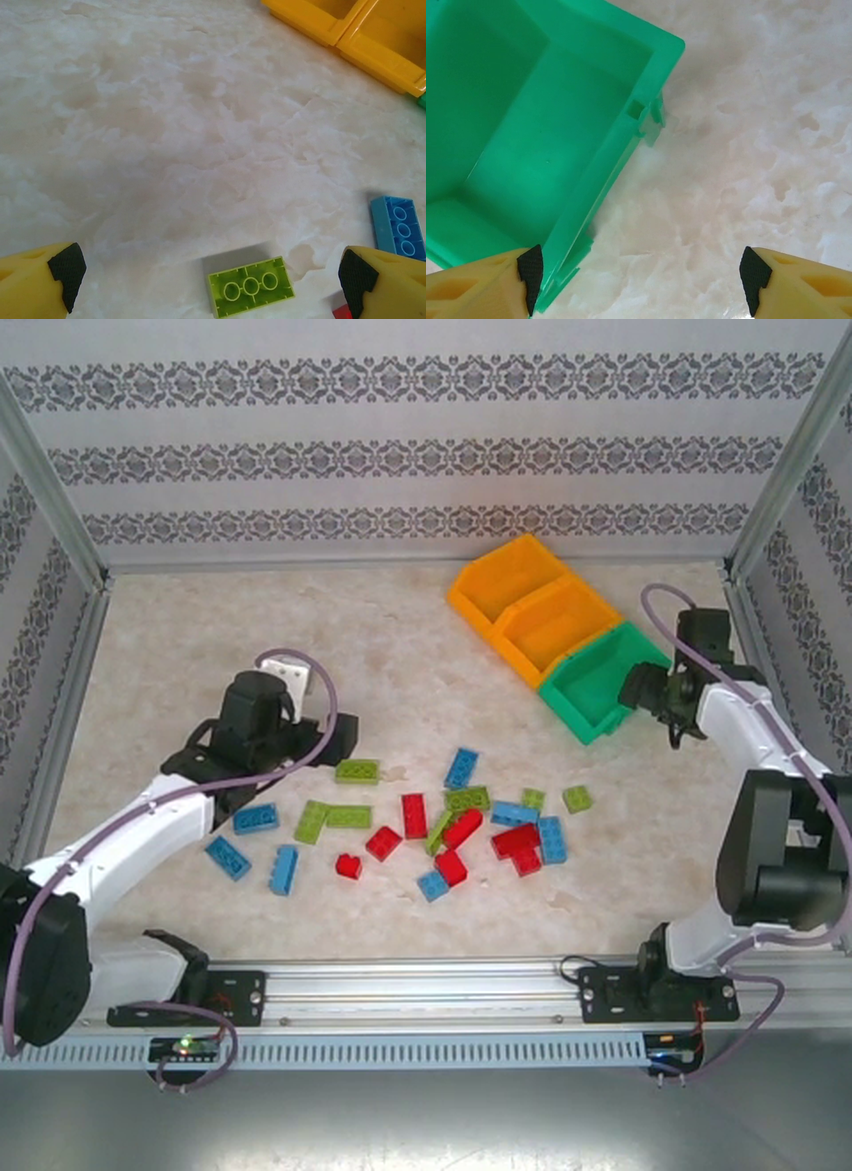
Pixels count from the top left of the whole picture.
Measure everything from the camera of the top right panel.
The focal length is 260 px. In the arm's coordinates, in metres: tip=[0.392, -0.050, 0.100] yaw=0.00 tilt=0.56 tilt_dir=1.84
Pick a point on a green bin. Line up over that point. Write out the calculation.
Green bin: at (526, 133)
Where the gripper would land: (661, 223)
Gap right in the picture ≈ -0.101 m
Gap up in the picture ≈ 0.066 m
Picture right, in the arm's axes = (cos(yaw), sin(yaw)) = (cos(0.00), sin(0.00)) = (1.000, 0.000)
Picture up, in the arm's axes = (-sin(yaw), cos(yaw)) = (0.000, 1.000)
Move = gap right × picture right + gap up × picture up = -0.101 × (1.000, 0.000) + 0.066 × (0.000, 1.000) = (-0.101, 0.066) m
New position = tip + move = (0.392, -0.050) + (-0.101, 0.066) = (0.291, 0.016) m
Distance to move = √((-0.101)² + 0.066²) = 0.121 m
Lined up already (within 0.02 m)? 0.121 ≥ 0.02, so no
